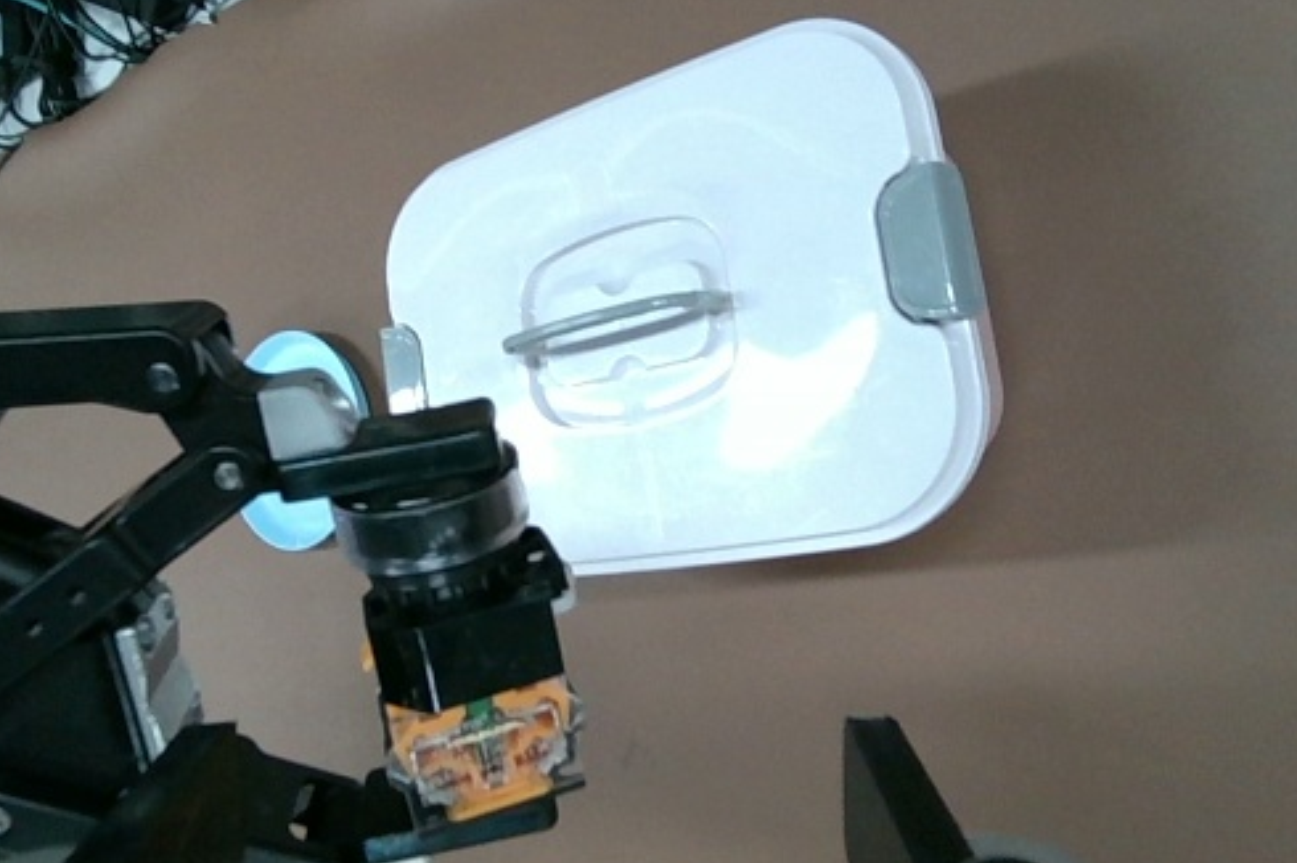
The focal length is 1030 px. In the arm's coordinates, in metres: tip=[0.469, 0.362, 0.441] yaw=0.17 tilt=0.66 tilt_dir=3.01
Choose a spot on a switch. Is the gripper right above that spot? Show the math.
Switch: pixel (451, 615)
Where the gripper would land: (1096, 524)
Gap right in the image ≈ -0.028 m
Gap up in the image ≈ 0.016 m, after correcting for the viewing angle (in raw pixels, the point is below the landing spot)
Image right, in the arm's axes = (cos(yaw), sin(yaw)) = (cos(0.17), sin(0.17)) = (0.986, 0.169)
Image up, in the arm's axes = (-sin(yaw), cos(yaw)) = (-0.169, 0.986)
Move = gap right * image right + gap up * image up = -0.028 * (0.986, 0.169) + 0.016 * (-0.169, 0.986) = (-0.030, 0.011) m
Target = tip + move = (0.469, 0.362) + (-0.030, 0.011) = (0.439, 0.373) m
Distance to move = sqrt((-0.030)^2 + 0.011^2) = 0.032 m
Lined up (within 0.02 m)? 0.032 >= 0.02, so no
